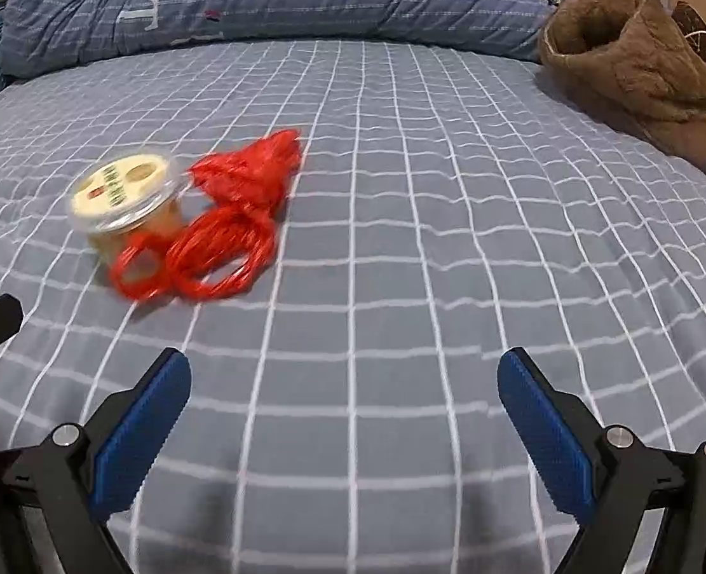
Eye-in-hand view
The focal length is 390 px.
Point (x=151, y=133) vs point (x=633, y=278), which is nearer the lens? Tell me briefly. Looking at point (x=151, y=133) and point (x=633, y=278), what sits nearer the lens is point (x=633, y=278).
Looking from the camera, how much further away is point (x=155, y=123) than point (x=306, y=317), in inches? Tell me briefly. From the camera, point (x=155, y=123) is more distant than point (x=306, y=317) by 7.7 inches.
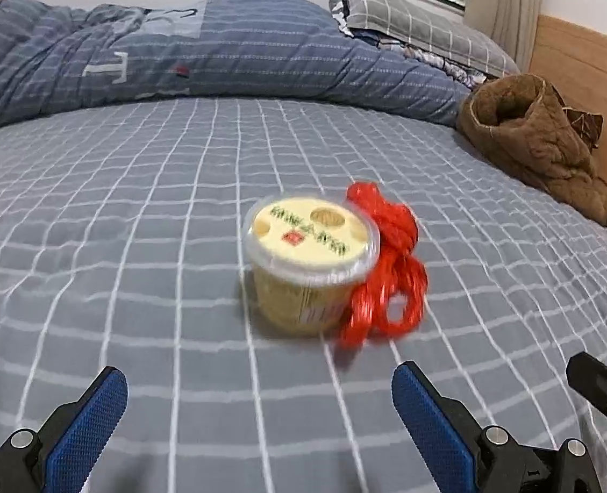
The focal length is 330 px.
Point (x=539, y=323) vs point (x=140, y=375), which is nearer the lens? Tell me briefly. Looking at point (x=539, y=323) and point (x=140, y=375), what sits nearer the lens is point (x=140, y=375).
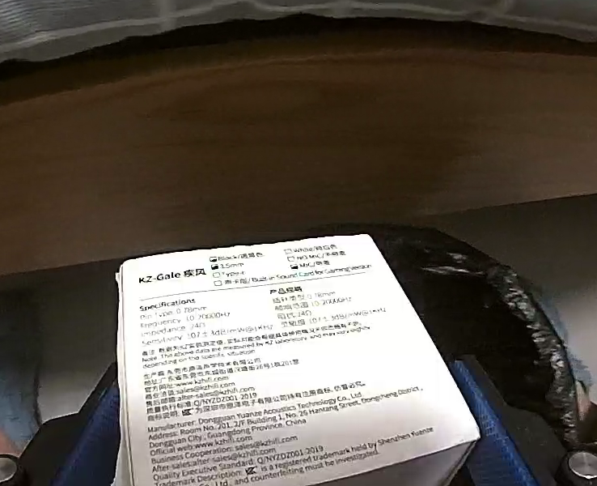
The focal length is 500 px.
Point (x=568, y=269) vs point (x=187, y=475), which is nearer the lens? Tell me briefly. Looking at point (x=568, y=269) and point (x=187, y=475), what sits nearer the lens is point (x=187, y=475).
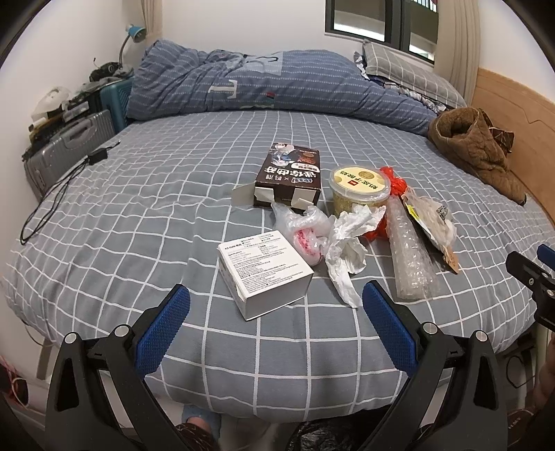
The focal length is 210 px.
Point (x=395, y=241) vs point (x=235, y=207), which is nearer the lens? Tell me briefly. Looking at point (x=395, y=241) and point (x=235, y=207), what sits nearer the lens is point (x=395, y=241).
